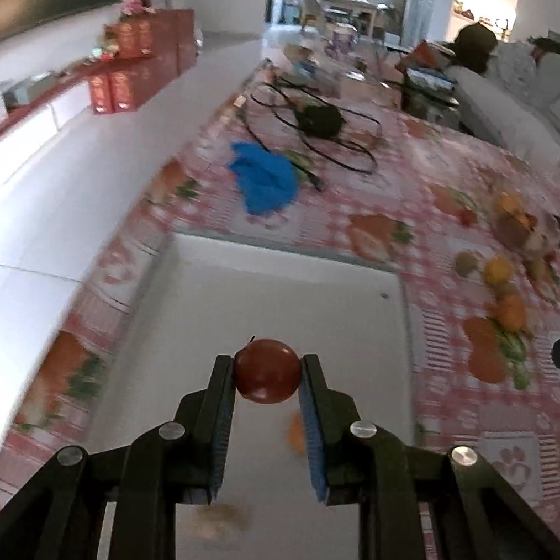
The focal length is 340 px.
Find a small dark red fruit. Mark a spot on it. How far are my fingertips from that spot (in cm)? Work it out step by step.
Where the fingertips would meet: pixel (264, 369), depth ≈ 13.1 cm
Small dark red fruit: pixel (265, 366), depth ≈ 10.9 cm
Ahead = object depth − fingertip depth = 10.9 − 13.1 = -2.2 cm
Right of the fingertips ≈ 0.0 cm
Down from the fingertips ≈ -0.7 cm
Total distance = √(ahead² + right² + down²) = √((-2.2)² + 0.0² + (-0.7)²) = 2.3 cm
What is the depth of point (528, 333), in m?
0.28
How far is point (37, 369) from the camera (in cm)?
19.2
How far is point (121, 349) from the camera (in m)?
0.22
